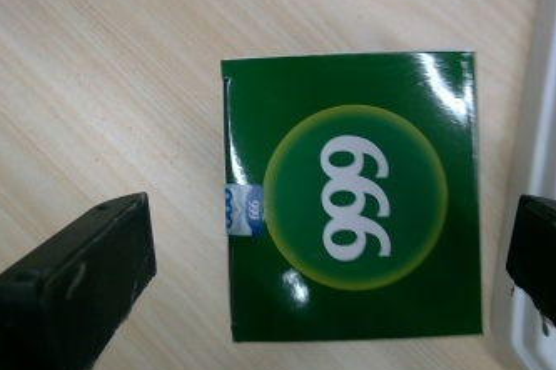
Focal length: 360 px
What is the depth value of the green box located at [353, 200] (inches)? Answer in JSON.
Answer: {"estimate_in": 4.2}
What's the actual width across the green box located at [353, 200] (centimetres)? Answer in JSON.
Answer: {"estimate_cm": 7.3}
